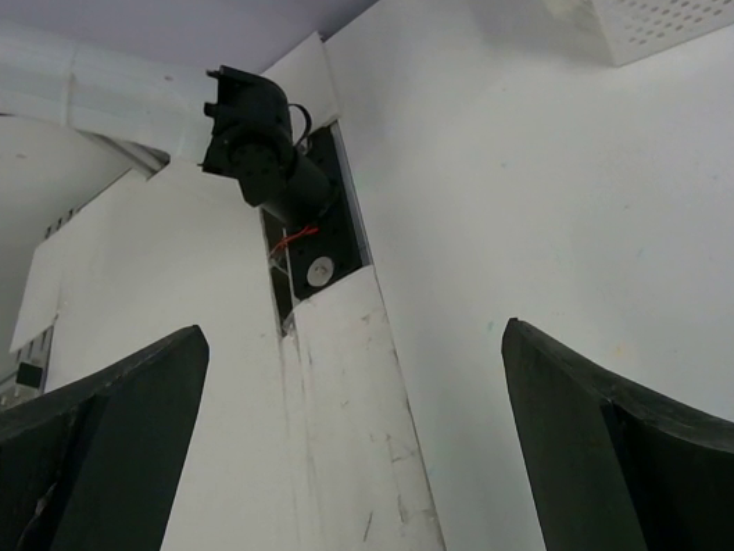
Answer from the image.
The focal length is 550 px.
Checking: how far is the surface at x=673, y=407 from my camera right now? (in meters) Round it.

Approximately 0.09 m.

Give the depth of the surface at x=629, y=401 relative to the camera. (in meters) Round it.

Approximately 0.09 m.

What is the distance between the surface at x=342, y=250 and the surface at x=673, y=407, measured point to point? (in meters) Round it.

Approximately 0.41 m.

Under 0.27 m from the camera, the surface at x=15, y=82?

No.

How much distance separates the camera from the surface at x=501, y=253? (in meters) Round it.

Approximately 0.40 m.

